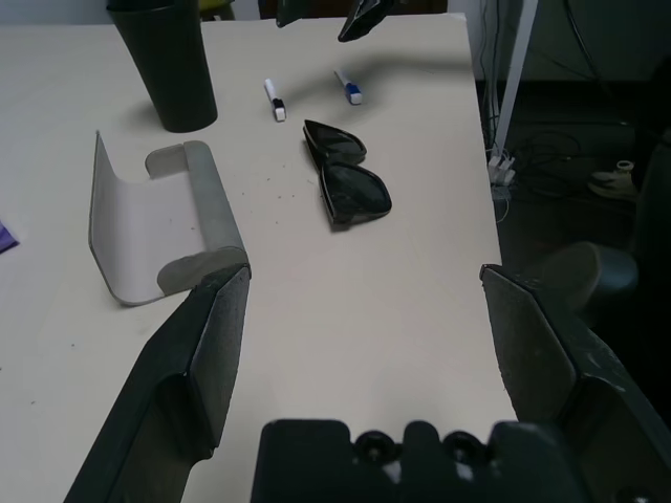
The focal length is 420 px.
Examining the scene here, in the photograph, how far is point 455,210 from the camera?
0.975 feet

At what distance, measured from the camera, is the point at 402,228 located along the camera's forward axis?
11.31 inches

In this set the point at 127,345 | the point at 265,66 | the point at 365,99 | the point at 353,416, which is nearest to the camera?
the point at 353,416

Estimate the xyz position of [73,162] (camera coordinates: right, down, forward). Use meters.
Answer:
(-0.251, -0.087, 0.393)

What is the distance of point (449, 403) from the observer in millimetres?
194

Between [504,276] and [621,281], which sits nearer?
[504,276]

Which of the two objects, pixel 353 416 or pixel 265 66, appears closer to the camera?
pixel 353 416

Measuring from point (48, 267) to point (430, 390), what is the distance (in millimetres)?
267

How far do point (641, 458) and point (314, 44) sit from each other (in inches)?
24.87

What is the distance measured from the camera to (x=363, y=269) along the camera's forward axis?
262 mm

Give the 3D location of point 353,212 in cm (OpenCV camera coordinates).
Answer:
(1.3, -2.9, 29.0)

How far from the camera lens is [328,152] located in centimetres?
33.7

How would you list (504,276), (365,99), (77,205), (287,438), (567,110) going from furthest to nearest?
(567,110) > (365,99) > (77,205) > (504,276) > (287,438)

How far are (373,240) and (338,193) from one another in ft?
0.146

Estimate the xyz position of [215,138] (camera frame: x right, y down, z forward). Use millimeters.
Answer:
(-119, -114, 407)

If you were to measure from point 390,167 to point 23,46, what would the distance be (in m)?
0.725

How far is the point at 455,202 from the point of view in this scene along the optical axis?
303 mm

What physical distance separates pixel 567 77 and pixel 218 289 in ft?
7.347

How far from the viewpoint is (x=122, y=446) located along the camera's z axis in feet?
0.214

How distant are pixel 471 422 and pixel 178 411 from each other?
0.148 meters

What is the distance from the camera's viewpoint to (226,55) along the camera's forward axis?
1.940 feet

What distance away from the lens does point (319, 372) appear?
211 millimetres

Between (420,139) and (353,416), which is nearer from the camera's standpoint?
(353,416)
